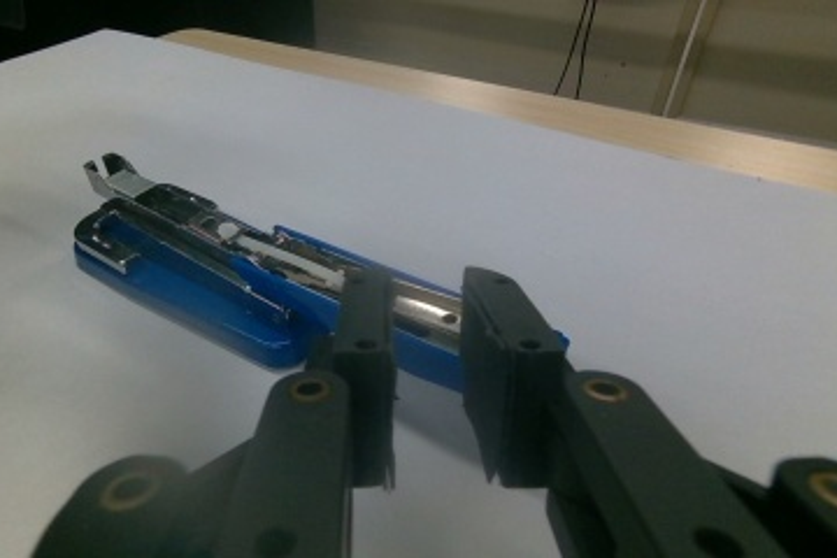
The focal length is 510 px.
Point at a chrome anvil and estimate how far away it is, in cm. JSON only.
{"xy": [242, 282], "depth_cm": 18.5}
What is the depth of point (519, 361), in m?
0.07
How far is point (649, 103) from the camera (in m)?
1.26
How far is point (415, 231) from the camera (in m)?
0.24
